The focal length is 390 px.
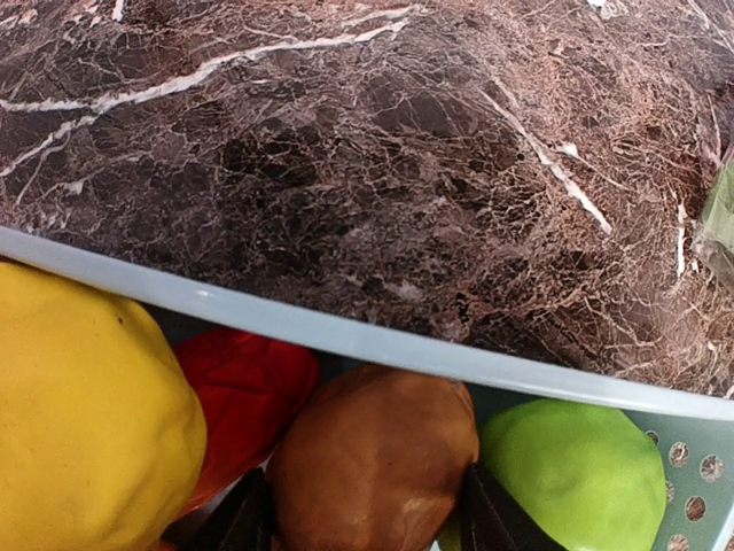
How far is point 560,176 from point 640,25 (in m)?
0.135

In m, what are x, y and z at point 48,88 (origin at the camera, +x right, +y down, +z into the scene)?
(-0.156, -0.095, 0.140)

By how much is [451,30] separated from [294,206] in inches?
4.26

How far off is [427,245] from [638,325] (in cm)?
11.2

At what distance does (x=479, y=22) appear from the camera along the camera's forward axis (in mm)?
152

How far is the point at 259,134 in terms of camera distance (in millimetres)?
145

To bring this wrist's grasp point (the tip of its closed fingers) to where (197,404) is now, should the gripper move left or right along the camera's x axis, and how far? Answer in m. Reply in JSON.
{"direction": "left", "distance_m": 0.033}

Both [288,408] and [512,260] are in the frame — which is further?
[512,260]

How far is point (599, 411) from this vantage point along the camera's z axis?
0.095m

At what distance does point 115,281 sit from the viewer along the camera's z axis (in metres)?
0.060

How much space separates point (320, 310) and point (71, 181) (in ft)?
0.415

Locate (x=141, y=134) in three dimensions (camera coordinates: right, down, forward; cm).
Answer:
(-9.2, -6.0, 14.3)

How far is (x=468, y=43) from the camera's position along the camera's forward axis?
151 mm

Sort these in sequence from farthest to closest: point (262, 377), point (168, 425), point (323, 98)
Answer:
point (323, 98), point (262, 377), point (168, 425)

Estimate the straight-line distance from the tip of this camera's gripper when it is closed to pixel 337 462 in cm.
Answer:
1.8

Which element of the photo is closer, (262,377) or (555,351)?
(262,377)

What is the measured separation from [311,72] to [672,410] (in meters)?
0.167

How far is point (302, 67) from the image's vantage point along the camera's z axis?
0.483 feet

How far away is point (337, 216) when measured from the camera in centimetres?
14.6

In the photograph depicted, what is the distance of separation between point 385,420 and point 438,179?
0.098 metres

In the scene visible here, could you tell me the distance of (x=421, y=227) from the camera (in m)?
0.148

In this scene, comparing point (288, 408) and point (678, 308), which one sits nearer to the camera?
point (288, 408)

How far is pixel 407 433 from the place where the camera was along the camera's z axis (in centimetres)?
8.5

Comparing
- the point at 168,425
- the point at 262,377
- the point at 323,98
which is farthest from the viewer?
the point at 323,98

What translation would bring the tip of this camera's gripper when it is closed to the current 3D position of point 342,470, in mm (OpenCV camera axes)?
(-6, -11, -12)

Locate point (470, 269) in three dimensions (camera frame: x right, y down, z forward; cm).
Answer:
(4.4, -0.3, 14.8)

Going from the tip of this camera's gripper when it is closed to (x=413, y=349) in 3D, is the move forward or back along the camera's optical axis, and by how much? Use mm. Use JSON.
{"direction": "back", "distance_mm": 29}
